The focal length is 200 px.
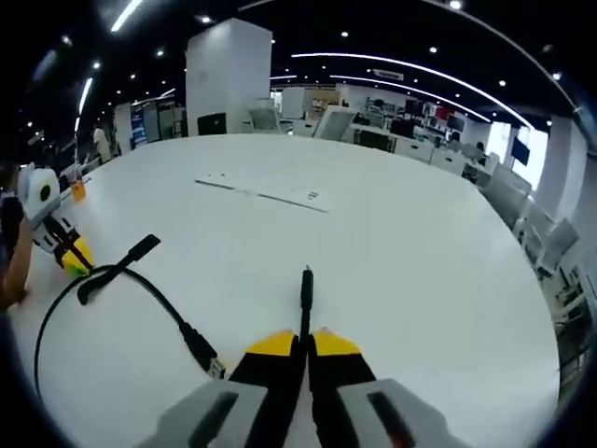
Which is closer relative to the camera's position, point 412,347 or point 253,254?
point 412,347

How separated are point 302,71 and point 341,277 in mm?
6433

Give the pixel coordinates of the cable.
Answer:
(141, 280)

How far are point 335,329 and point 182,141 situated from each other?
4.113ft

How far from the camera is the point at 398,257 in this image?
19.9 cm

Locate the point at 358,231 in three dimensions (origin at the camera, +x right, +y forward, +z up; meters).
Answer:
(0.071, 0.236, 0.006)

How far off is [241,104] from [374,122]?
1.915 meters

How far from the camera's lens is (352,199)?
308 millimetres

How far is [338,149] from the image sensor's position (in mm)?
625

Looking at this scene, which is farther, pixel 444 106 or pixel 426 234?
pixel 444 106

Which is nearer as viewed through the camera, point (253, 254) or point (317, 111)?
point (253, 254)

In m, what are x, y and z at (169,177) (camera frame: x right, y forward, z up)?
(-0.330, 0.394, 0.145)

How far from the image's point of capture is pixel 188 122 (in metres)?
2.397

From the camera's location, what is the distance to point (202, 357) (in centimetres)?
9.8

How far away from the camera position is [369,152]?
0.651 meters

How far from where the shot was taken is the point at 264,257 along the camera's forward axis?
19.3 cm

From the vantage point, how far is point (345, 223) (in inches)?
9.75

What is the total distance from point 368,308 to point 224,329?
0.381 feet
